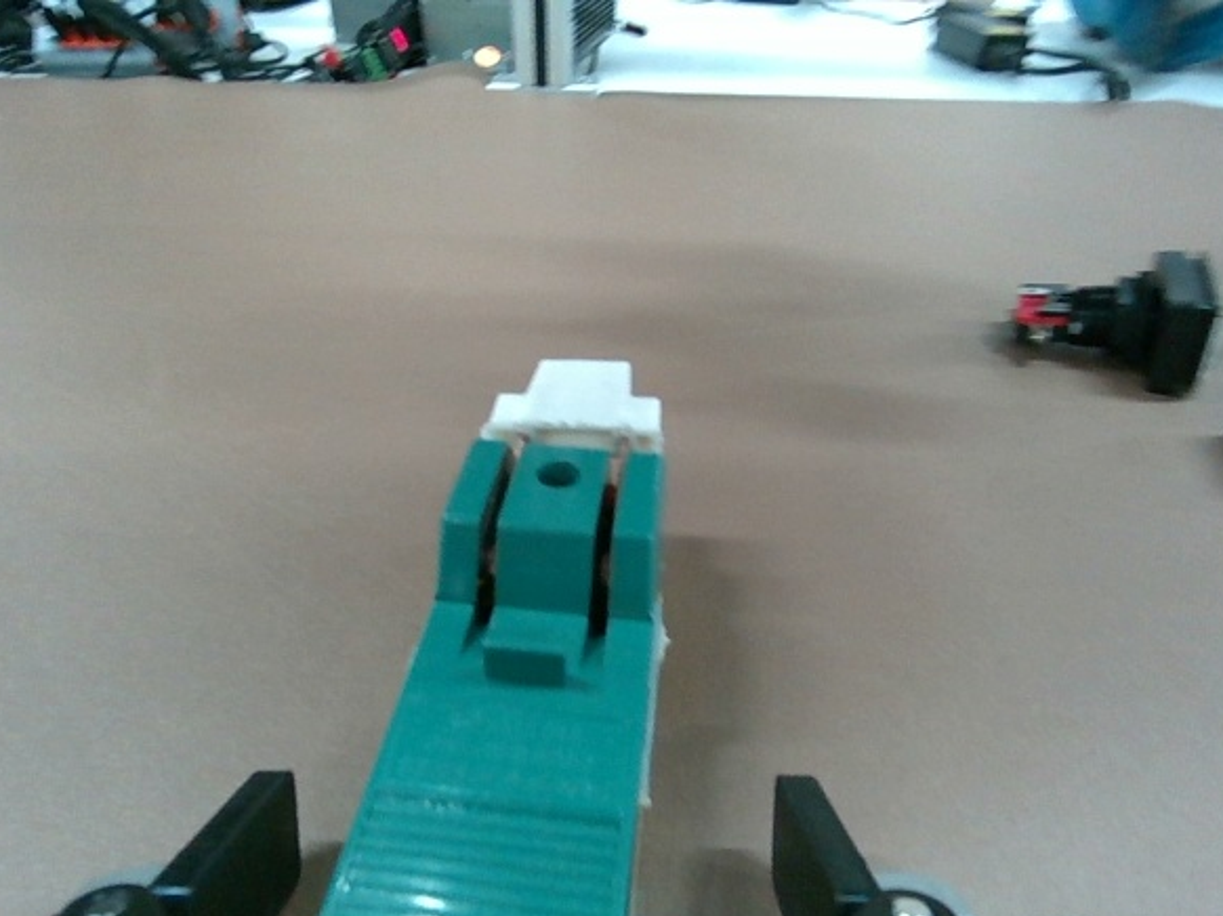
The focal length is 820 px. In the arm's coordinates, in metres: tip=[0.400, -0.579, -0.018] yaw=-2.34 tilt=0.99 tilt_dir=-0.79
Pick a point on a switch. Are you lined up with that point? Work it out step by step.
Switch: pixel (539, 715)
Going straight down, the gripper lands at: (535, 821)
Offset right in the picture ≈ 0.003 m
Offset up in the picture ≈ -0.003 m
Picture right, in the arm's axes = (cos(yaw), sin(yaw)) = (cos(-2.34), sin(-2.34)) = (-0.696, -0.718)
Picture up, in the arm's axes = (-sin(yaw), cos(yaw)) = (0.718, -0.696)
Move = offset right · picture right + offset up · picture up = 0.003 · (-0.696, -0.718) + (-0.003) · (0.718, -0.696) = (-0.004, 0.000) m
New position = tip + move = (0.400, -0.579) + (-0.004, 0.000) = (0.396, -0.579) m
Length of the move = √((-0.004)² + 0.000²) = 0.004 m
Lined up (within 0.02 m)? 0.004 < 0.02, so yes
